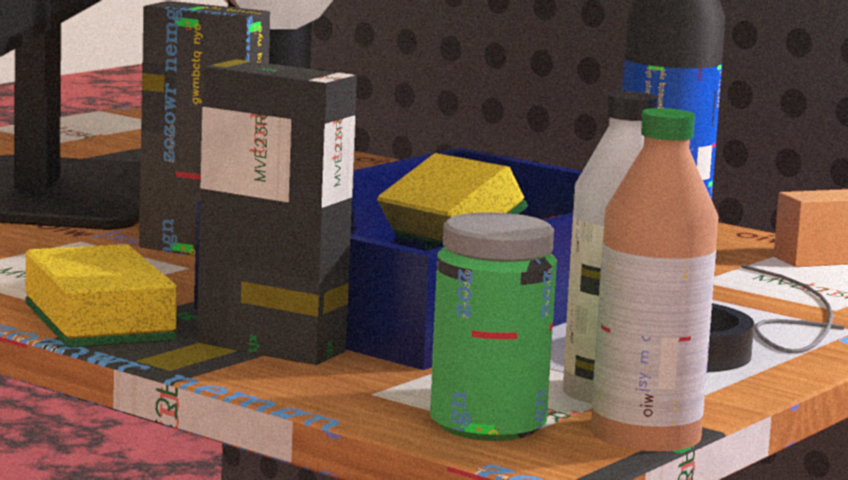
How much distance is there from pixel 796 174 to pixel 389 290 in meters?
0.697

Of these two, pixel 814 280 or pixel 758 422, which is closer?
pixel 758 422

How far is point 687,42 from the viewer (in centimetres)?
173.3

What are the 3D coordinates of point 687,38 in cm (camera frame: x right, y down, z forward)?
(20.1, -15.3, 173.2)

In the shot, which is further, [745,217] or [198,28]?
[745,217]

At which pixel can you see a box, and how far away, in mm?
[275, 210], 1439 mm

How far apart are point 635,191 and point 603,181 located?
76mm

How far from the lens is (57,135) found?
6.217ft

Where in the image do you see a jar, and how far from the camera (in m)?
(493,326), 1.296 m

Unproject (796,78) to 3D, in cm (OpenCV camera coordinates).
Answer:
(33.3, -14.4, 203.2)

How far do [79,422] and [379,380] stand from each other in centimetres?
266.4

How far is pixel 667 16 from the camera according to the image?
1731 millimetres

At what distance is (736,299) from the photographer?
1660 mm

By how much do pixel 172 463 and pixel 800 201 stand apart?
222.9cm

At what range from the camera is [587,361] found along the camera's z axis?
1.391m

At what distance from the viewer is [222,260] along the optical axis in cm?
146.5

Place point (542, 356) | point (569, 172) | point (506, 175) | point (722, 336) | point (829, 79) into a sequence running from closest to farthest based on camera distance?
1. point (542, 356)
2. point (722, 336)
3. point (506, 175)
4. point (569, 172)
5. point (829, 79)

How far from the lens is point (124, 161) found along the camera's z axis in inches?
78.27

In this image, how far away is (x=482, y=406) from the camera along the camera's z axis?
4.288 feet
